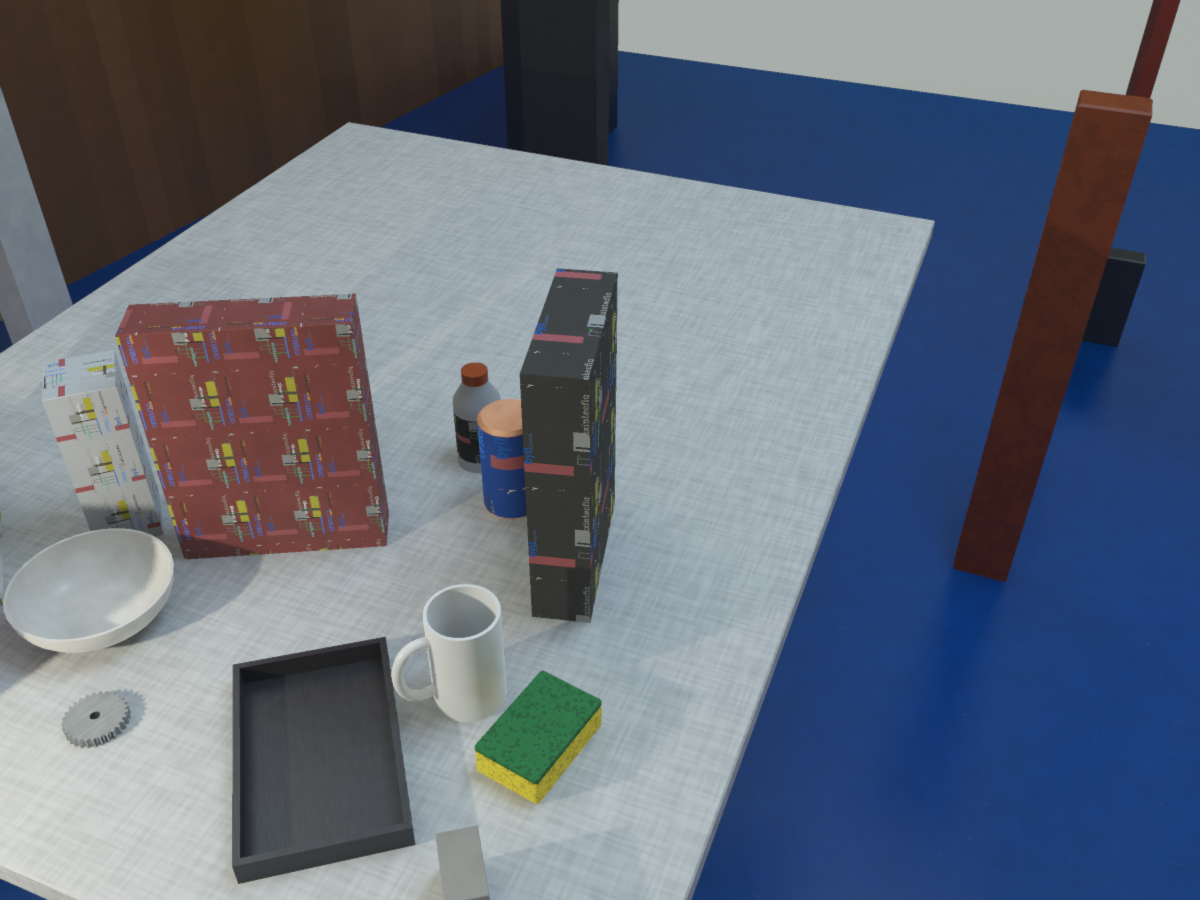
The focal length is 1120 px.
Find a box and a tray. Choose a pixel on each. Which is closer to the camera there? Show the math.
Box: pixel (102, 442), depth ≈ 112.6 cm
Tray: pixel (316, 761), depth ≈ 98.1 cm
Depths: 98.1 < 112.6
Closer: tray
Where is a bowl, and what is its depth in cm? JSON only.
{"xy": [90, 590], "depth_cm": 114.3}
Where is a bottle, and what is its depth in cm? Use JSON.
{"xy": [468, 410], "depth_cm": 124.7}
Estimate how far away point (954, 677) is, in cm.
228.4
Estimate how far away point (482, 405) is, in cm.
124.7
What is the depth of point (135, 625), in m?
1.058
